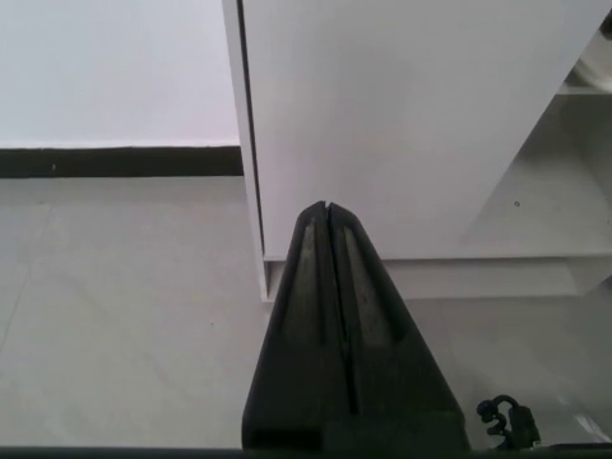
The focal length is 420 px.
the spot at (x=583, y=161) depth (from camera): 53.6 centimetres
the spot at (x=94, y=137)-the spot at (x=176, y=403) closer to camera: The spot at (x=176, y=403)
sensor-to-floor tiles located at (x=78, y=306) distance: 54.0 centimetres
depth reading for the spot at (x=174, y=272): 57.7 centimetres
distance from the spot at (x=94, y=137) to the floor tiles located at (x=78, y=306): 24.7 centimetres
the spot at (x=96, y=361) rearward offset from the spot at (x=451, y=60): 23.1 centimetres
